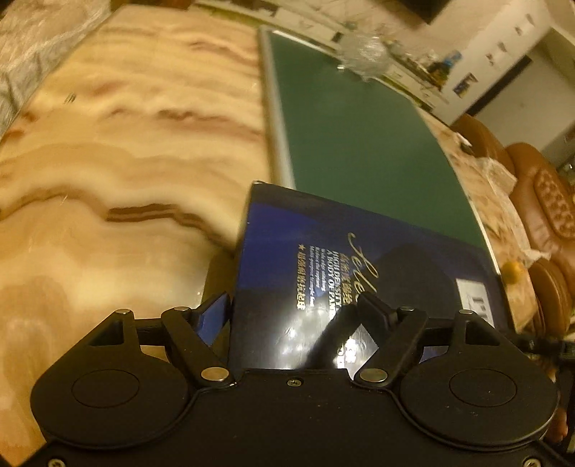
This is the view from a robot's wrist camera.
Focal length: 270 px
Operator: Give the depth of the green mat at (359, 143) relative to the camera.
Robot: 42.7 centimetres
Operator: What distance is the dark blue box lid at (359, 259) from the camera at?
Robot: 17.3 centimetres
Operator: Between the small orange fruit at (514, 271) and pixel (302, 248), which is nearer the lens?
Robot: Pixel (302, 248)
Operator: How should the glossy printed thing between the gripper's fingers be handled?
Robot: Grip it gently by its edges and keep it level so its shiny surface doesn't get scratched or dented.
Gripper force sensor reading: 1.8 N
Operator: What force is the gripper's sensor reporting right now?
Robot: The gripper's force sensor is reporting 1.8 N.
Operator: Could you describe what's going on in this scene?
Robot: A black two-fingered gripper is reaching over a glossy dark blue box or lid with gold and white lettering. It sits on a shiny, marble-patterned table with a long green strip running along it. Brown padded seating can be seen off to the right.
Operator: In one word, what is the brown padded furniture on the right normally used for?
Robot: Sitting
